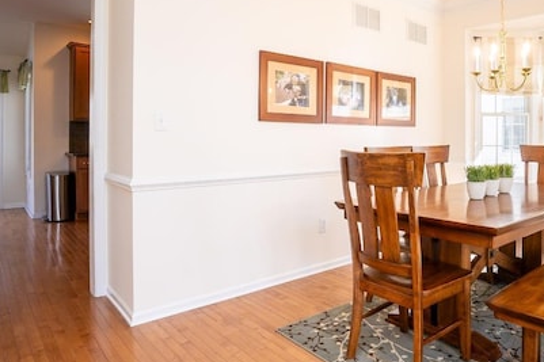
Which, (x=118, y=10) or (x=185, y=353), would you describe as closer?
(x=185, y=353)

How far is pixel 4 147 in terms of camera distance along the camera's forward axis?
26.3 ft

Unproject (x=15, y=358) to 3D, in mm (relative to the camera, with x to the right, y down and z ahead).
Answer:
(-1325, 921, 2561)

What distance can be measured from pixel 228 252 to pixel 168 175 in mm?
733

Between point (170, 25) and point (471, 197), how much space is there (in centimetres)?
226

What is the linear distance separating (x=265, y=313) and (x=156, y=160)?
49.0 inches

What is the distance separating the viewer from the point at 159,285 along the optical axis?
2.95m

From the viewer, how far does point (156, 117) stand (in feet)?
9.31

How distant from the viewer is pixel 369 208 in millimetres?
2053

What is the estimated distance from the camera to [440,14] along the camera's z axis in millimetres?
4587

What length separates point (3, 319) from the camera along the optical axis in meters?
3.09

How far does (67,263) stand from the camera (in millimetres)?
4320

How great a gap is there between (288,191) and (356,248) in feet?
4.45

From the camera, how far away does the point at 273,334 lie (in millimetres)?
2642

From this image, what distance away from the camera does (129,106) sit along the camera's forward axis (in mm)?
2825

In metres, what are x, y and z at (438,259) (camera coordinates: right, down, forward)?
(0.94, 0.44, 2.28)

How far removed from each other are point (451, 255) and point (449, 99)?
3005 mm

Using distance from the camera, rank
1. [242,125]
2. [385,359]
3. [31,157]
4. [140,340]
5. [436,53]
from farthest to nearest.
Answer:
[31,157]
[436,53]
[242,125]
[140,340]
[385,359]

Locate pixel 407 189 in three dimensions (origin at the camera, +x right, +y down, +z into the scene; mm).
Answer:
(614, 36, 1824)

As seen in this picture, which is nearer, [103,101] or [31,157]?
[103,101]

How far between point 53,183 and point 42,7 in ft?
7.60

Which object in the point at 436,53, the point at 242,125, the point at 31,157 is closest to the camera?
the point at 242,125

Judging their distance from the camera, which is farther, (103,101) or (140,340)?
(103,101)
